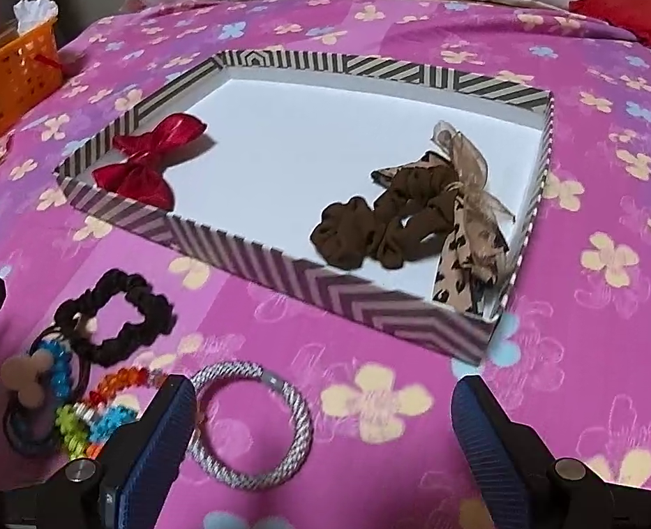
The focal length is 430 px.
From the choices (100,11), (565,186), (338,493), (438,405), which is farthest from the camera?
(100,11)

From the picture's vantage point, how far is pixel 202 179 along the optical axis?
304 millimetres

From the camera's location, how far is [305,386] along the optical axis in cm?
18.8

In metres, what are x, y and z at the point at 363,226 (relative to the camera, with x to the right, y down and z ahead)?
(0.019, -0.019, 0.217)

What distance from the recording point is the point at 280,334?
0.208 metres

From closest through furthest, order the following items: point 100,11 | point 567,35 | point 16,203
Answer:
point 16,203 < point 567,35 < point 100,11

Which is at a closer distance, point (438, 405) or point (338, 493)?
point (338, 493)

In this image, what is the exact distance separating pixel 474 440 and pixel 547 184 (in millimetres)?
224

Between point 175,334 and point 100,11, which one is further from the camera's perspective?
point 100,11

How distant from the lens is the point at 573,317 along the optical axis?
0.629ft

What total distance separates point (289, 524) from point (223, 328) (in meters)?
0.104

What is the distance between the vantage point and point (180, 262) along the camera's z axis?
9.88 inches

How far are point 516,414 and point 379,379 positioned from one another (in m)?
0.064

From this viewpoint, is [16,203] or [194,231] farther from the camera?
[16,203]

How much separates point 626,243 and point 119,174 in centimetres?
34.6

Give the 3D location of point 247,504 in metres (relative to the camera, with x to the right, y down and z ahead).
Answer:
(-0.031, 0.097, 0.153)

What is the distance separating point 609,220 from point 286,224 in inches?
8.22

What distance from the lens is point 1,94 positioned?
0.466 m

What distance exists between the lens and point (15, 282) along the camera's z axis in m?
0.260

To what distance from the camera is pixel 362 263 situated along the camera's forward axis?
22.4cm

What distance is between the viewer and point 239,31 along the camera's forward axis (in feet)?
1.825

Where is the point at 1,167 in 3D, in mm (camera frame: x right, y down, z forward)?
(-394, -121, 405)

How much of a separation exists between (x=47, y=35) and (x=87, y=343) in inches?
22.70
